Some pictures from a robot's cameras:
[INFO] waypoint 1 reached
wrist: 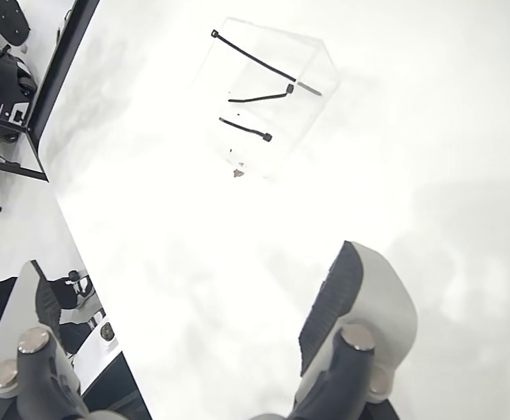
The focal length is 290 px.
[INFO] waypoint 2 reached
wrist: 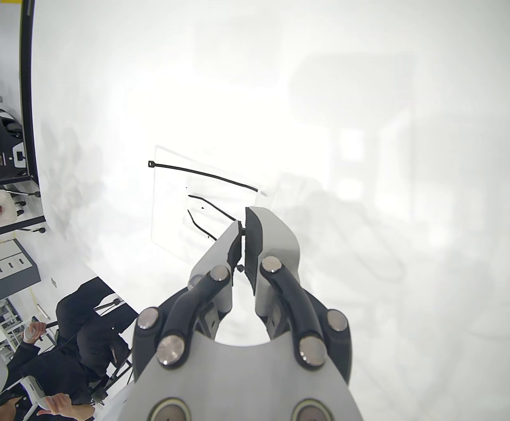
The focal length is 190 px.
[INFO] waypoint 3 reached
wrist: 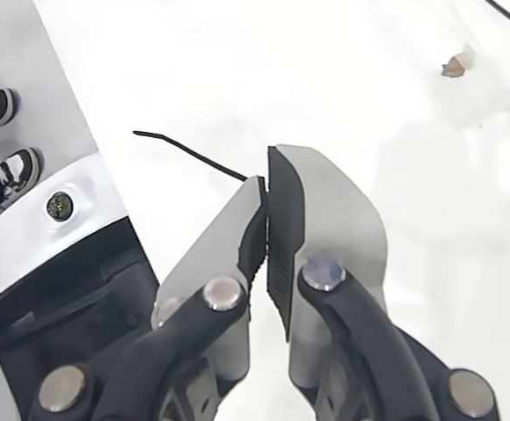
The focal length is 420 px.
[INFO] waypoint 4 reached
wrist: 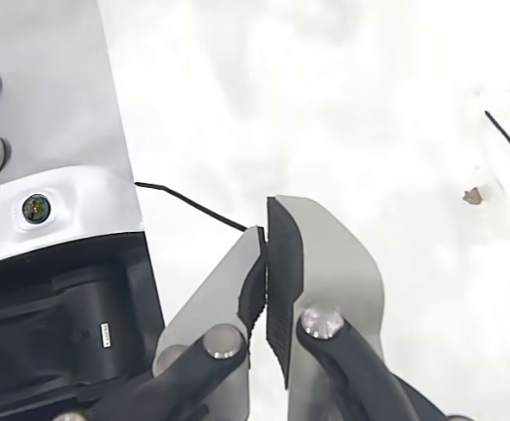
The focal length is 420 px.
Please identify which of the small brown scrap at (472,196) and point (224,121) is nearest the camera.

the small brown scrap at (472,196)

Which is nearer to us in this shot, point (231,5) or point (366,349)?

point (366,349)

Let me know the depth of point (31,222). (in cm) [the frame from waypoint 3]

approx. 69.4 centimetres

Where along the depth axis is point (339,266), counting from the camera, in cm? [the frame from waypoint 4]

approx. 9.6 centimetres

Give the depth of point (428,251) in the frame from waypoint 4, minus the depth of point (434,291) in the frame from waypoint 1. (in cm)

9.3 centimetres

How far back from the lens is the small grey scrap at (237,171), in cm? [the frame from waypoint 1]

approx. 26.0 centimetres

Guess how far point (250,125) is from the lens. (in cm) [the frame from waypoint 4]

approx. 31.5 centimetres

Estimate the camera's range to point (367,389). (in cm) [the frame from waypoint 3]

approx. 7.2 centimetres

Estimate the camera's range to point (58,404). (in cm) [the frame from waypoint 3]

approx. 7.2 centimetres

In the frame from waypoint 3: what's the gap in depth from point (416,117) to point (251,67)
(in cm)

approx. 3.8 centimetres

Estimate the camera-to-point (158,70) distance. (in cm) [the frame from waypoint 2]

approx. 17.4 centimetres

